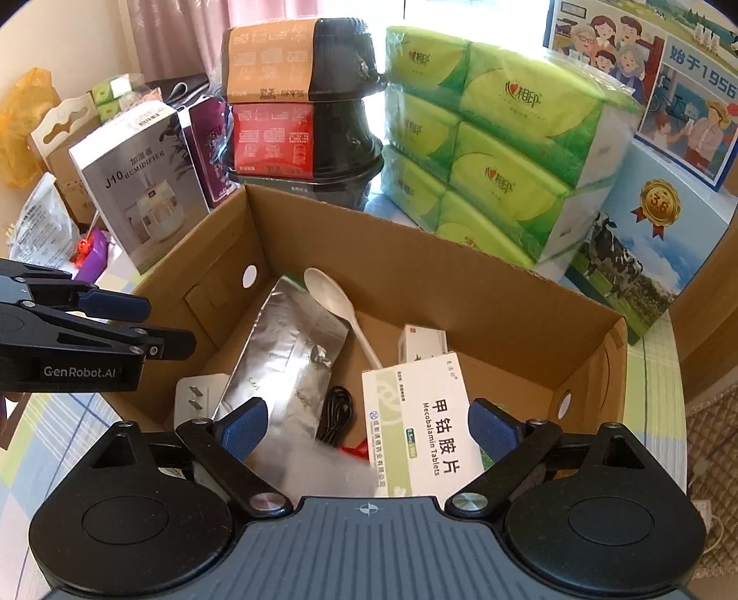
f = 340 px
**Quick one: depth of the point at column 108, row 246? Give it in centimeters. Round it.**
82 cm

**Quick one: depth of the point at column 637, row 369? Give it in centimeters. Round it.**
31 cm

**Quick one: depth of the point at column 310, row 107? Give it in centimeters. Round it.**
29 cm

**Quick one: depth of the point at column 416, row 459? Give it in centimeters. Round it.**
20 cm

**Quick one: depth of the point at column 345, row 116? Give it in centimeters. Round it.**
31 cm

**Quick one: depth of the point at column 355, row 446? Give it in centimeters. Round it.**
27 cm

